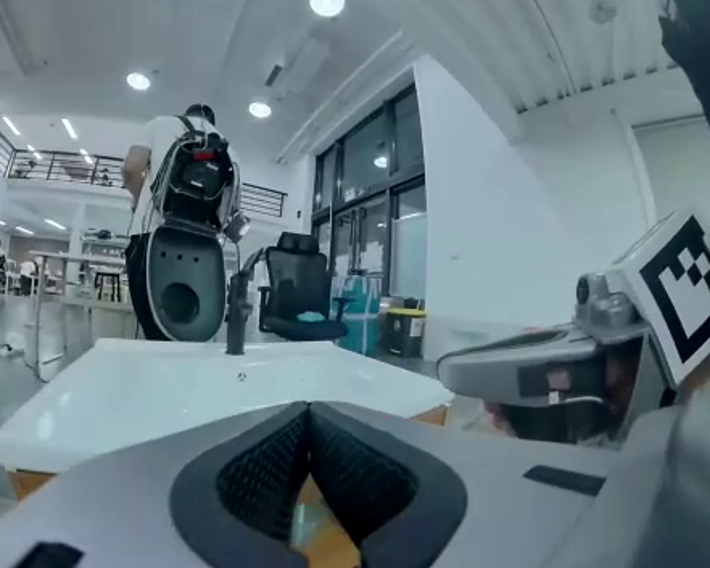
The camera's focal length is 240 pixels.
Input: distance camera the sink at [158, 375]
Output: Its depth is about 28.3 centimetres.
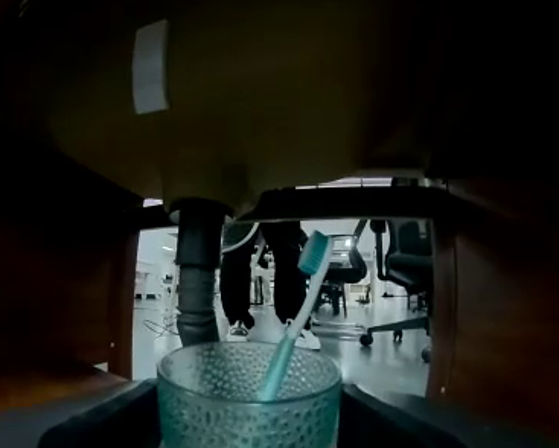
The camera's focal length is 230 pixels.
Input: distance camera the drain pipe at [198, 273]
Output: Its depth is about 16.8 centimetres.
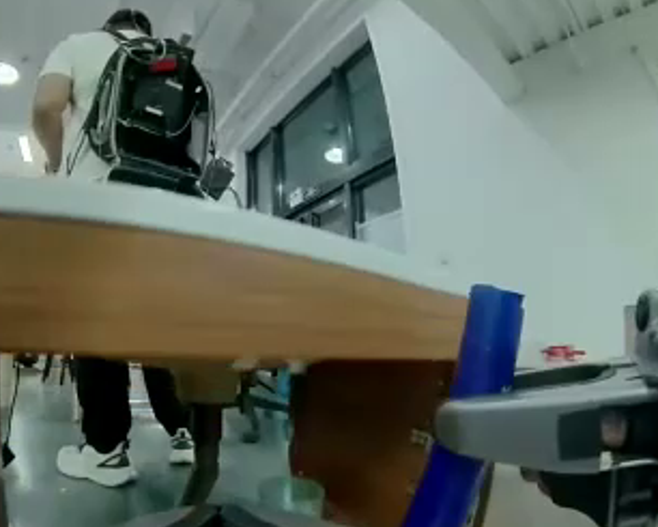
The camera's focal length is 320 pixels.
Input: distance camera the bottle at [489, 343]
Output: Its depth is about 16.3 centimetres.
